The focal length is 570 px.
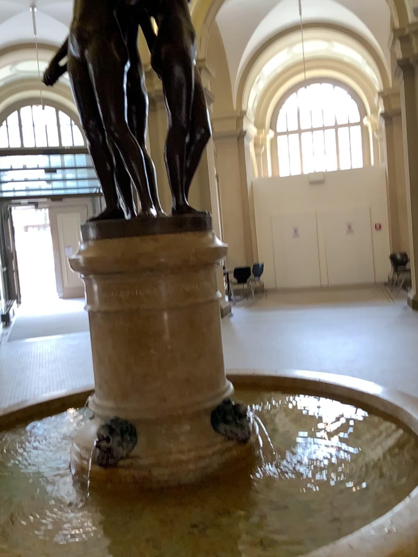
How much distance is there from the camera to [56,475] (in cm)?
184

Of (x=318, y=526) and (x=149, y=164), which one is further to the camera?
(x=149, y=164)

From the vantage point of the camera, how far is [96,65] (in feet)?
5.66

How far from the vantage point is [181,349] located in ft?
5.82

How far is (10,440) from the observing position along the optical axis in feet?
7.49

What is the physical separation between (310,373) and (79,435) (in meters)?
1.17

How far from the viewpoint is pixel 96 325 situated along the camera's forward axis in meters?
1.79

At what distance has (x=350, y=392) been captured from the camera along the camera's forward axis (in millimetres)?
2408

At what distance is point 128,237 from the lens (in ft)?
5.54

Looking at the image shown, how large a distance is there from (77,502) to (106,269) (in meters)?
0.70

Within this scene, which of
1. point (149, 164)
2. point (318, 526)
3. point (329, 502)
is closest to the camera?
point (318, 526)

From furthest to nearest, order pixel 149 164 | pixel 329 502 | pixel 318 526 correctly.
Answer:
pixel 149 164
pixel 329 502
pixel 318 526

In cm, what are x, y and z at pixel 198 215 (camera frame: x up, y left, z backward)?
(20, 4, -185)

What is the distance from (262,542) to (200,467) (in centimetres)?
28

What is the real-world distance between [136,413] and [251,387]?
96 cm

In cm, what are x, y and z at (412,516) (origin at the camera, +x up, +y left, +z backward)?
(-54, -46, -130)

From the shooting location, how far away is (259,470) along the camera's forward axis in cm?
190

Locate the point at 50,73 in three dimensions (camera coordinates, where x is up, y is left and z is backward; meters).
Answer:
(0.71, 0.55, -1.98)

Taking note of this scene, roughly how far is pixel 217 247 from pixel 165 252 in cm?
23

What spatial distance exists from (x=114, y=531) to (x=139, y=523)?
89mm

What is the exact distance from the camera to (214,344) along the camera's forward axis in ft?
6.19
